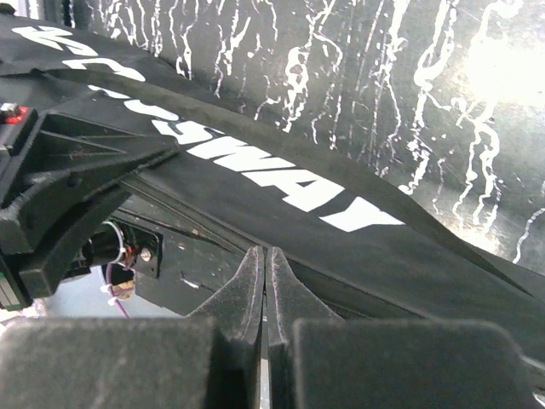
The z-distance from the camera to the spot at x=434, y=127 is 31 centimetres.
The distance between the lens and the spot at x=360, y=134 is 35 centimetres.
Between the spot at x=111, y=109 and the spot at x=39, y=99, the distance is 6 centimetres.
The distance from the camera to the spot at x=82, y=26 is 57 centimetres.
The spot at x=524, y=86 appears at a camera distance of 28 centimetres.
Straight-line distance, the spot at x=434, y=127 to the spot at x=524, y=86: 7 centimetres.
